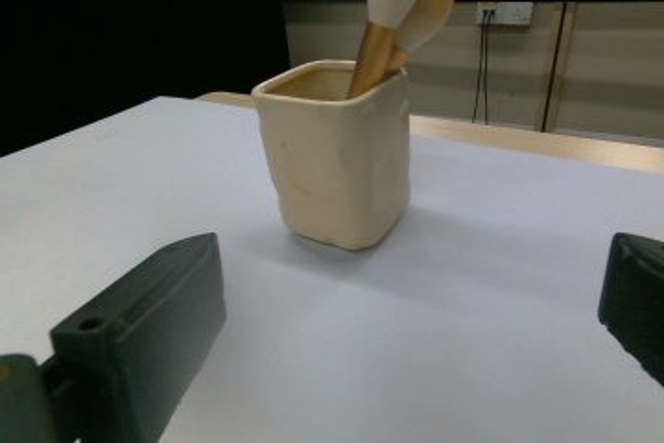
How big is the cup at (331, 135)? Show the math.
True size ≈ 13.4 cm
Opposite edges: (331, 59), (331, 244)
Size in the image = 244 - 59 = 185 px
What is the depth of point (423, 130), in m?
0.498
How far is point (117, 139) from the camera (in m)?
0.494
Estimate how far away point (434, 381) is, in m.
0.197
